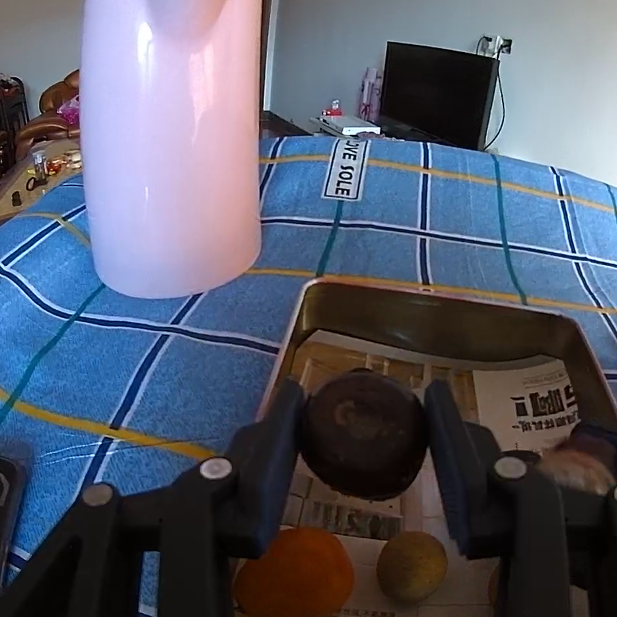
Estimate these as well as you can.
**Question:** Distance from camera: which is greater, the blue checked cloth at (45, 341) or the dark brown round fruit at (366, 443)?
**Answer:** the blue checked cloth

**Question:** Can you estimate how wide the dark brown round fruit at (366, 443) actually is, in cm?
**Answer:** 3.5 centimetres

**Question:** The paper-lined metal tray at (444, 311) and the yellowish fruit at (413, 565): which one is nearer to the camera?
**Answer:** the yellowish fruit

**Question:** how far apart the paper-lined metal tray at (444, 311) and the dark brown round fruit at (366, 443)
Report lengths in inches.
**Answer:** 4.7 inches

